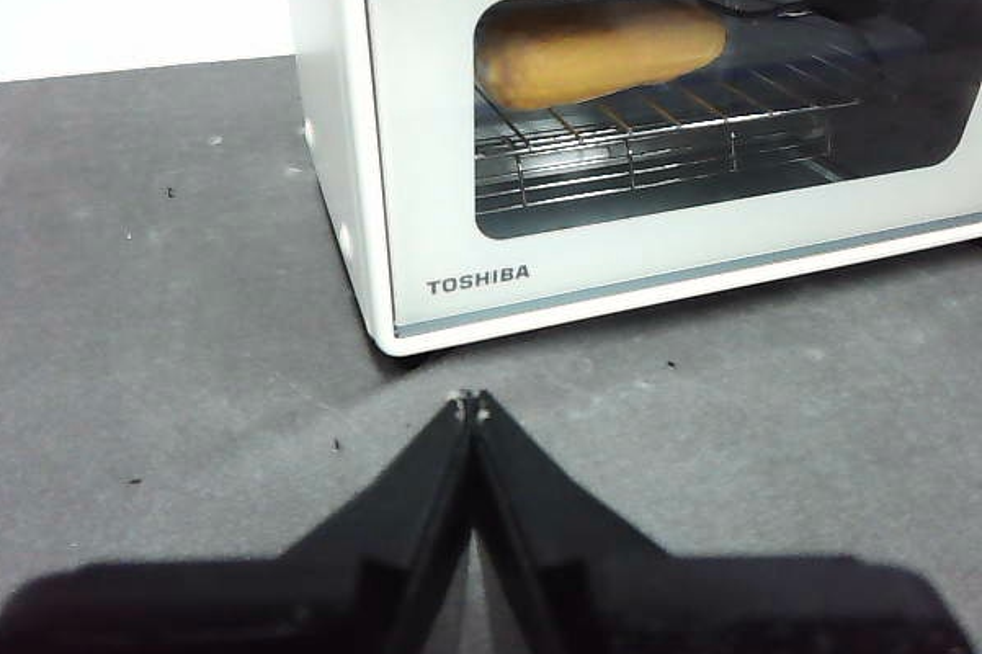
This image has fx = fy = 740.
Is the oven @ (427, 120) less than 30 centimetres from where the fingers end? Write 1 for yes and 0 for no.
1
Is the TOSHIBA lettering @ (479, 280) less than 40 centimetres from where the fingers end? Write 1 for yes and 0 for no.
1
